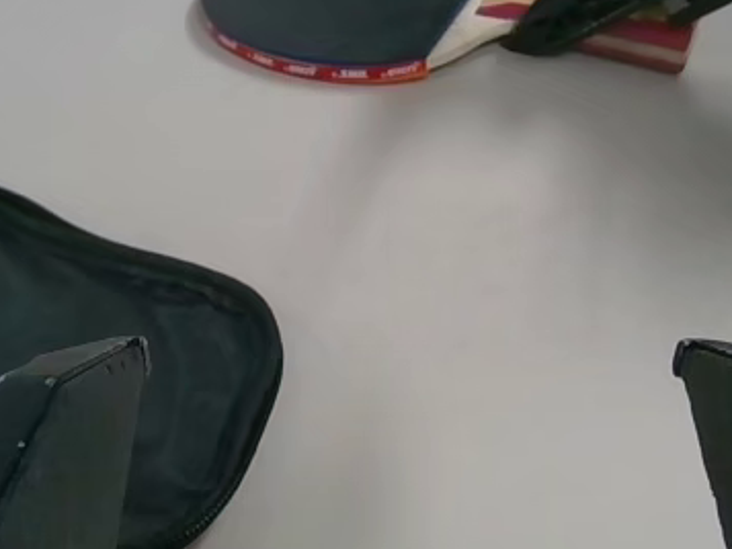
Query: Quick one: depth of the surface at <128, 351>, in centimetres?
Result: 9.9 centimetres
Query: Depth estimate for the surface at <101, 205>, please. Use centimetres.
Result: 33.2 centimetres
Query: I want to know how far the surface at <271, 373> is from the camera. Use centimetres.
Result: 25.7 centimetres
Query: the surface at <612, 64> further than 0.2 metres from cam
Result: Yes
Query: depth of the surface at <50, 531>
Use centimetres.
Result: 6.8 centimetres
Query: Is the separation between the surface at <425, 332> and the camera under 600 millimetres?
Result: Yes
